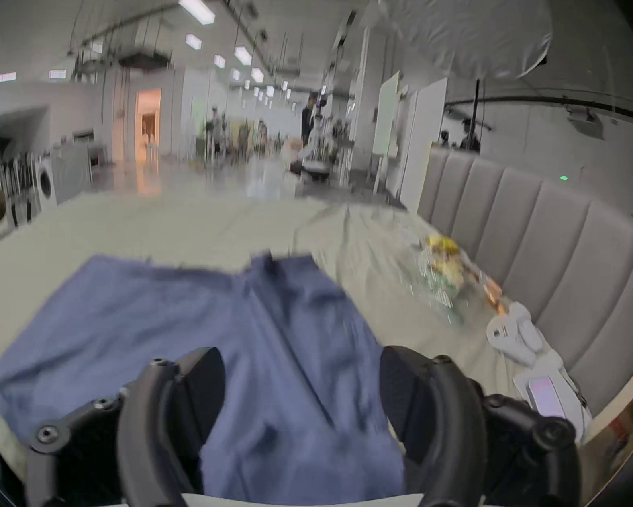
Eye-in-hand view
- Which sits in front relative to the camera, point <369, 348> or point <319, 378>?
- Point <319, 378>, I think.
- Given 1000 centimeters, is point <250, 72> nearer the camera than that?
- Yes
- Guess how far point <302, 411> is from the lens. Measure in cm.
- Its depth is about 24.0 centimeters.
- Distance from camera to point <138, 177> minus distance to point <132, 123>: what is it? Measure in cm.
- Close to -112.6 centimeters.
